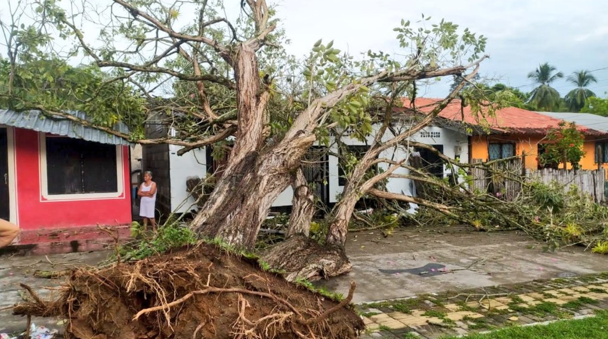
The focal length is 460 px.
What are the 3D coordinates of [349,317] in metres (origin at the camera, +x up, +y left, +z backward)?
(-1.29, -0.40, -4.01)

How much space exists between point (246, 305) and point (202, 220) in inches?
58.3

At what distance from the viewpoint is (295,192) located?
25.0ft

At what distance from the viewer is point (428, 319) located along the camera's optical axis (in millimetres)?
4734

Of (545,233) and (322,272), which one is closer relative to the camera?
(322,272)

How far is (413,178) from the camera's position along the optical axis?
8992 millimetres

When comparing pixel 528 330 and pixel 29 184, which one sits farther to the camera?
pixel 29 184

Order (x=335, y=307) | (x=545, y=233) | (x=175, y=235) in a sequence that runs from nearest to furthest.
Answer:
(x=335, y=307) < (x=175, y=235) < (x=545, y=233)

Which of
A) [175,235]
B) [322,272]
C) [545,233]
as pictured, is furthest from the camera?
[545,233]

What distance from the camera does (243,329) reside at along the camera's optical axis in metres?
3.22

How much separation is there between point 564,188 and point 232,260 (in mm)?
10443

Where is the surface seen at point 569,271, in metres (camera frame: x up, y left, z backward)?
(-1.51, -3.94, -6.84)

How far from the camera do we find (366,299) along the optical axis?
5.50 metres

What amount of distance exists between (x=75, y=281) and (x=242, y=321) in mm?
1300

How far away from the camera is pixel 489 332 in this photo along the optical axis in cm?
429

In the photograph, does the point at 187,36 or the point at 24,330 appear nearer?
the point at 24,330

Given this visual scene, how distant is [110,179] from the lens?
11141 millimetres

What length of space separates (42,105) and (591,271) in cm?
999

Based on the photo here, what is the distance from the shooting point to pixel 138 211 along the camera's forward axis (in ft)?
46.7

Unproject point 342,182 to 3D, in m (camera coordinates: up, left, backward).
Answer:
(-0.37, -1.11, -13.21)

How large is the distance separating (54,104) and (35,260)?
3.30 metres

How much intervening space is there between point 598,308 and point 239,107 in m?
4.77

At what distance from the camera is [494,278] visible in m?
6.43
